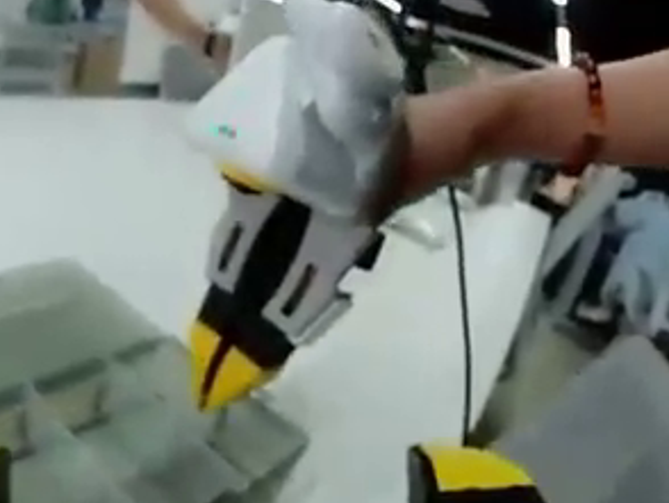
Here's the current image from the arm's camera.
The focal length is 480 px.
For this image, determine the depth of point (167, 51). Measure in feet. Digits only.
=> 4.8
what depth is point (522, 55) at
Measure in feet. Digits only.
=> 16.6
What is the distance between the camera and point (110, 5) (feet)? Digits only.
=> 12.7
